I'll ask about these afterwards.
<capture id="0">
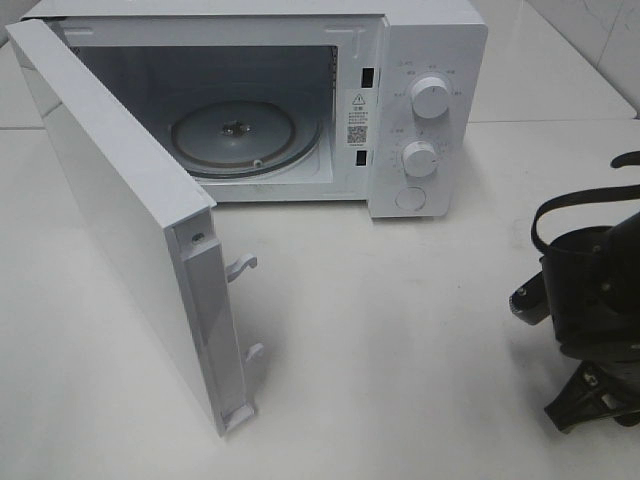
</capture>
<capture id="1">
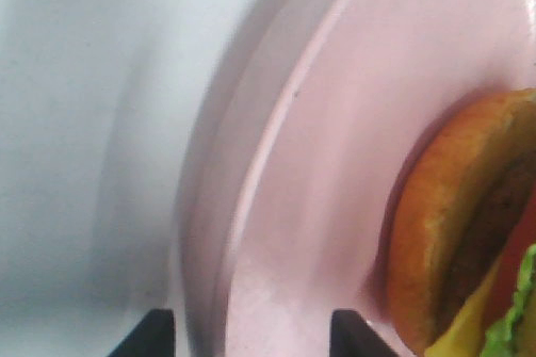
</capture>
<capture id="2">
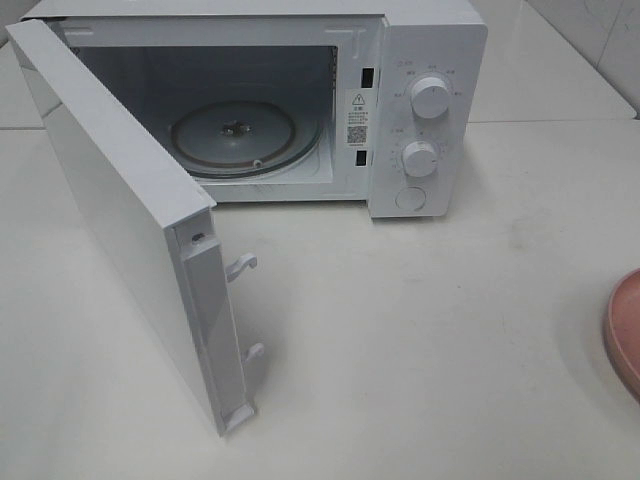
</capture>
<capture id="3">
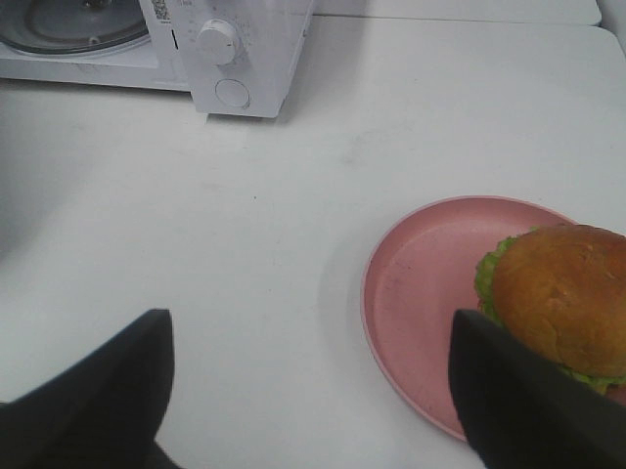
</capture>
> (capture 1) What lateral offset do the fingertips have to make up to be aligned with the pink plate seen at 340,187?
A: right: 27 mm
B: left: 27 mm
A
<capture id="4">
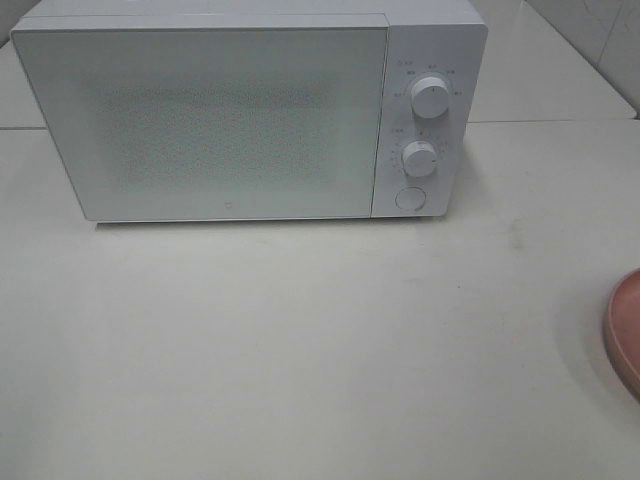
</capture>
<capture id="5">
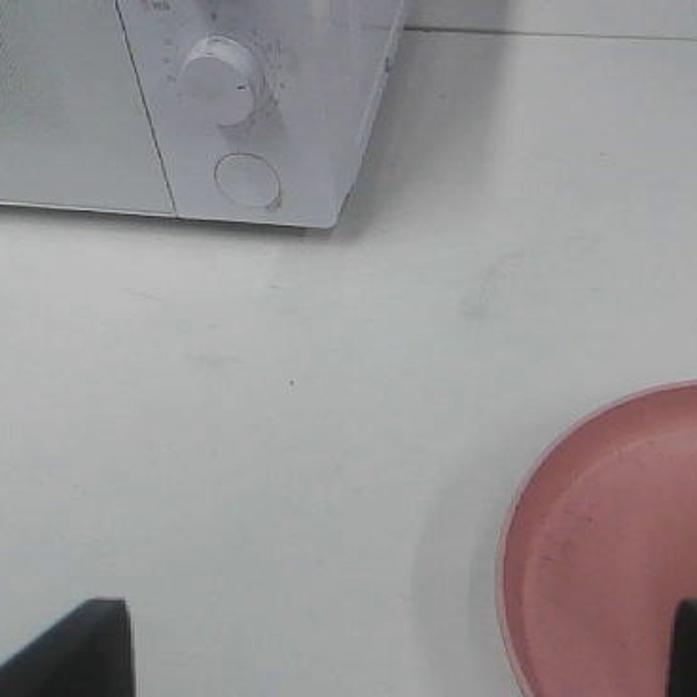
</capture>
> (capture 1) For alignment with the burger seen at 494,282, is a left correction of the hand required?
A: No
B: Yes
A
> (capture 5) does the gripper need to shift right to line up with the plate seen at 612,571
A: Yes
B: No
A
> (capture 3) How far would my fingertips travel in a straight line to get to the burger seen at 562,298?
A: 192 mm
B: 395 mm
A
